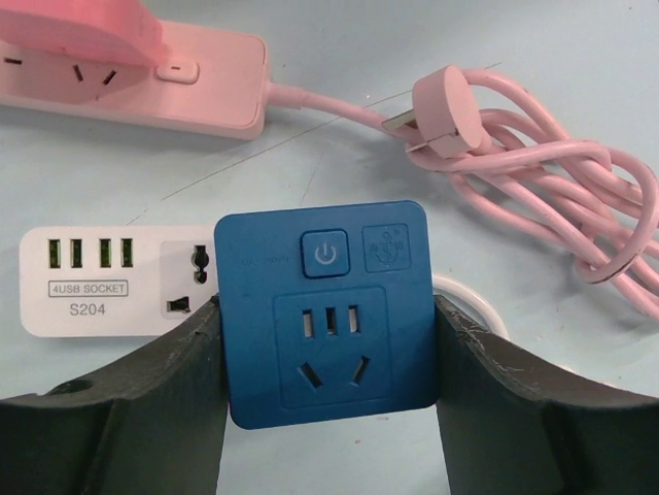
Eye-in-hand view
Question: How much distance separates the camera from point column 102, row 357?
Answer: 22.6 centimeters

Question: please estimate depth for point column 528, row 326
Answer: 23.0 centimeters

Question: How much distance separates the camera from point column 87, row 51?
Answer: 18.0 centimeters

Question: Which is at a greater distance from the camera, point column 377, row 309 or point column 318, row 122?
Answer: point column 318, row 122

